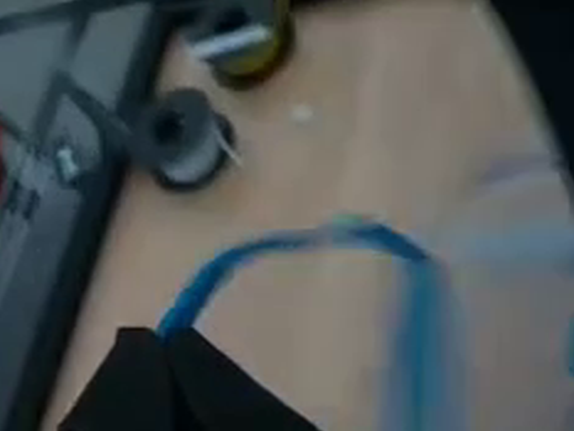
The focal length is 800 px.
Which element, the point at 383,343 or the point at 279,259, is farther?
the point at 279,259

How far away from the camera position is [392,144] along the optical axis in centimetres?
49.4

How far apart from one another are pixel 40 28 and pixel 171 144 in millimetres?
1640

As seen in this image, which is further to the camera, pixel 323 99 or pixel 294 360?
pixel 323 99

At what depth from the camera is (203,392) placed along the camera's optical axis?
0.280ft

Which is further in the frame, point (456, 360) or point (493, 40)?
point (493, 40)

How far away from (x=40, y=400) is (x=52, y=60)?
153.7 centimetres

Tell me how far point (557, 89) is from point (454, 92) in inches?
12.38

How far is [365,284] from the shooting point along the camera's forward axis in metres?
0.46

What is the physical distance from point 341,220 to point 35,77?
1599 mm

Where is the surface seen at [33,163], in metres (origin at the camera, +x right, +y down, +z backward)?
(-0.453, -0.094, -1.379)

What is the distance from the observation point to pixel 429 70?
0.51 m

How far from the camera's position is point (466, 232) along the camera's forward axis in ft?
1.47

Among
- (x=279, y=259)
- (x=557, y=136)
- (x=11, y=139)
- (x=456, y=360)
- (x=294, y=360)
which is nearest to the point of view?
(x=557, y=136)

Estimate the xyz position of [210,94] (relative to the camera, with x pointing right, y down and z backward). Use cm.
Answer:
(-5.6, -8.7, -58.1)

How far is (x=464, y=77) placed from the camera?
1.620ft

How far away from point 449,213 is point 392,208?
0.105 ft

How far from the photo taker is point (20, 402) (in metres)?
0.51

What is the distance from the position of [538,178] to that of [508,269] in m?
0.05

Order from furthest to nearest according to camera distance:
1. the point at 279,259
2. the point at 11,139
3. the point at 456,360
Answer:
the point at 11,139 → the point at 279,259 → the point at 456,360

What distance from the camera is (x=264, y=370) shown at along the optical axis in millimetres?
459

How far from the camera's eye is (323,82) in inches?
21.28

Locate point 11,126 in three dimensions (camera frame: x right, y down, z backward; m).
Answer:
(-0.483, -0.158, -1.345)
